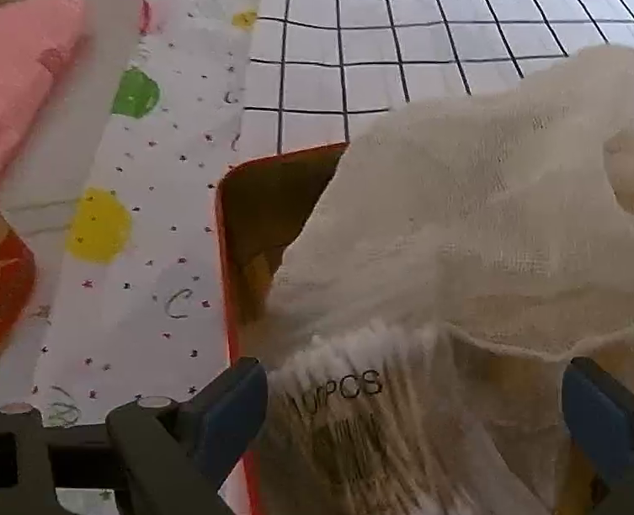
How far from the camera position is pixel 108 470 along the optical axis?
0.305 feet

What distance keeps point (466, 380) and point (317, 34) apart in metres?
0.307

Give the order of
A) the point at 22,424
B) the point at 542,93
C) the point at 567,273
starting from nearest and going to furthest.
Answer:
the point at 22,424 → the point at 567,273 → the point at 542,93

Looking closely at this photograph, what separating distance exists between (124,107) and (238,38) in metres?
0.103

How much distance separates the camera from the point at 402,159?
0.667 feet

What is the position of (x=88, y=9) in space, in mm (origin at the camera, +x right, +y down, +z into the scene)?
(-210, -214, 506)

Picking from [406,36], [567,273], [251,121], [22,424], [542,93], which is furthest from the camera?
[406,36]

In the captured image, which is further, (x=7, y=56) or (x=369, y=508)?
(x=7, y=56)

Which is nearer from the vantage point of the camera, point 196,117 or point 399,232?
point 399,232

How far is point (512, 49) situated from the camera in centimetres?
40.0

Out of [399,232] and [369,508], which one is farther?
[399,232]

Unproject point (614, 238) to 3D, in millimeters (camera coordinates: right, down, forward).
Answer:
(84, -5, 165)

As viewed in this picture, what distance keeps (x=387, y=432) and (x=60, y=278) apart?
20.0 cm

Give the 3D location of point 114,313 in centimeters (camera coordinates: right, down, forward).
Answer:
(-9.7, 2.7, 29.0)

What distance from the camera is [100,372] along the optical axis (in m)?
0.269

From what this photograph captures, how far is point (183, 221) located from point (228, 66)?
0.478 feet

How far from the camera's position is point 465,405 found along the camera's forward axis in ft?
0.601

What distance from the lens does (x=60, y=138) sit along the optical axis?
1.270 ft

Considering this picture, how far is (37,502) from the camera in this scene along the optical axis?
70 mm

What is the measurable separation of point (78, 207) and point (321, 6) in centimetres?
23.2

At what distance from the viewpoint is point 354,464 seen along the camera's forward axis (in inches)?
6.98

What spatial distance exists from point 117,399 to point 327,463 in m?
0.121

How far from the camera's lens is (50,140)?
0.387 metres
